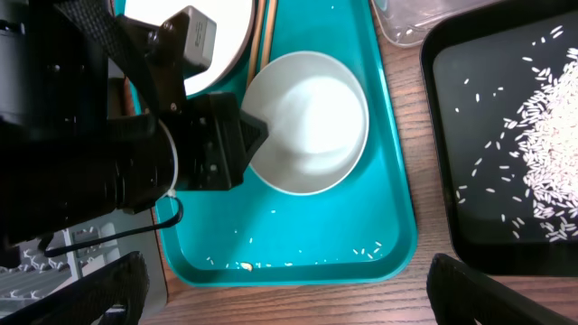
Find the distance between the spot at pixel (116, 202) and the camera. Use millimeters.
165 millimeters
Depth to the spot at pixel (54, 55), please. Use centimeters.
11 centimeters
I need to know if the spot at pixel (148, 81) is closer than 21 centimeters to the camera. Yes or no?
Yes
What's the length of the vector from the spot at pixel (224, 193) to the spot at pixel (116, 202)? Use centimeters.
18 centimeters
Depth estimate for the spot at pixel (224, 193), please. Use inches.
13 inches
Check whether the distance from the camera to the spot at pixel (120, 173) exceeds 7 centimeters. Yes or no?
Yes
